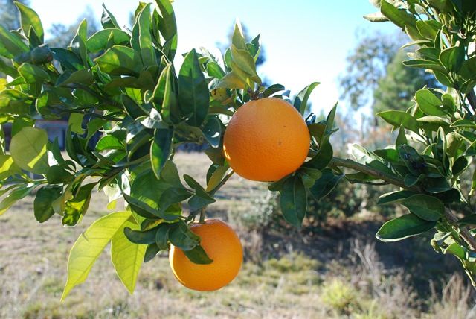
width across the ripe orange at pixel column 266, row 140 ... 7.5 centimetres.
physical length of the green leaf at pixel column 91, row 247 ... 10.3 centimetres.
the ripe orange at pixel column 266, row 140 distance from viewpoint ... 57.5 centimetres.
